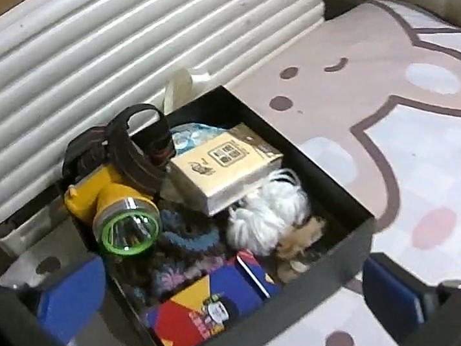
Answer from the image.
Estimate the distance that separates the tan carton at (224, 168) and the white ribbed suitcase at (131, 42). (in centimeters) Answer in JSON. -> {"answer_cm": 14.9}
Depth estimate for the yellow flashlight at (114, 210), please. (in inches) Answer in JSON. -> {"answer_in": 12.8}
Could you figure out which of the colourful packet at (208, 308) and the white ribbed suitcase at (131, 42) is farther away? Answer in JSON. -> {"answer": "white ribbed suitcase"}
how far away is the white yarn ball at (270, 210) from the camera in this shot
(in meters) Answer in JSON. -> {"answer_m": 0.368}
